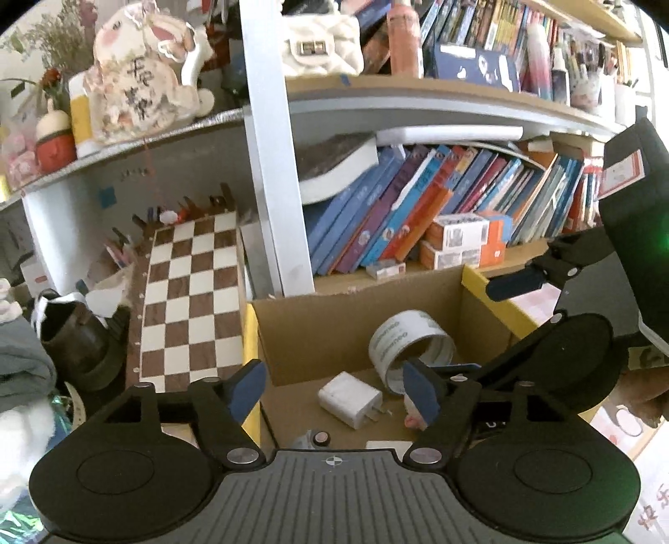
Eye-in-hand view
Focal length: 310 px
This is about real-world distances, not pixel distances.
[request] Please determine how far apart pixel [256, 221] and pixel [409, 157] are.
[reply] Approx. 246 mm
[request] Distance of the cardboard box at [335, 331] from the lens?
[reply] Approx. 317 mm
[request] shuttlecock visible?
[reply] No
[request] Looking at this photo, what's the depth of the white shelf post at [272, 168]?
[reply] Approx. 315 mm
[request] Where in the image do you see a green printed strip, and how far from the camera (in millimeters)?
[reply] Can't see any green printed strip
[request] Pixel [328, 232] and pixel [177, 399]: distance?
[reply] Approx. 396 mm
